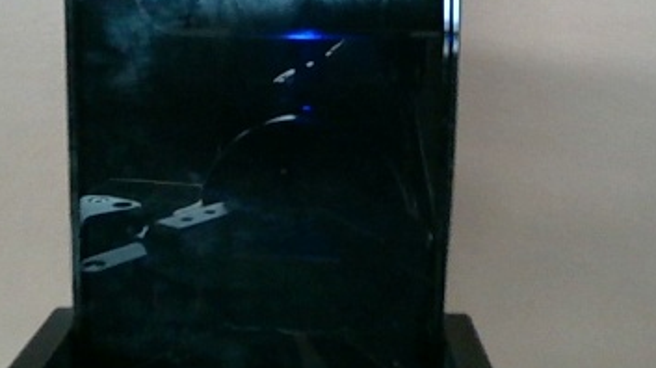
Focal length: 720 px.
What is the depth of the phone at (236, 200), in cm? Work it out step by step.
Actual size ~ 7.1 cm
Edge pixels: (73, 200), (448, 200)
Size in the image = 448 - 73 = 375 px
Distance from the camera = focal length * actual size / size in the image = 720 * 7.1 / 375 = 13.6 cm
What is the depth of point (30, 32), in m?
0.24
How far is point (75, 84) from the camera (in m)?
0.13
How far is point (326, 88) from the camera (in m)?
0.13
